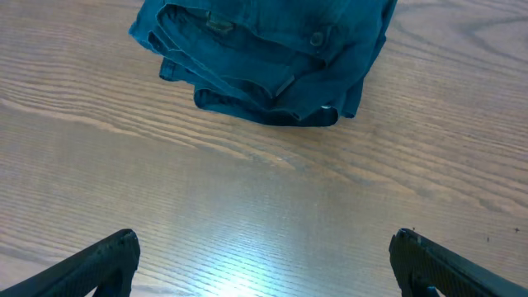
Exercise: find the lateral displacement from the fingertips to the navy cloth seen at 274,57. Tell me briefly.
From here, 1.0 cm to the right.

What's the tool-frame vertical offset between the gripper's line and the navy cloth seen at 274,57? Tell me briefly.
2.9 cm up.

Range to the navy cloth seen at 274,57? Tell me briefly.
31.9 cm.

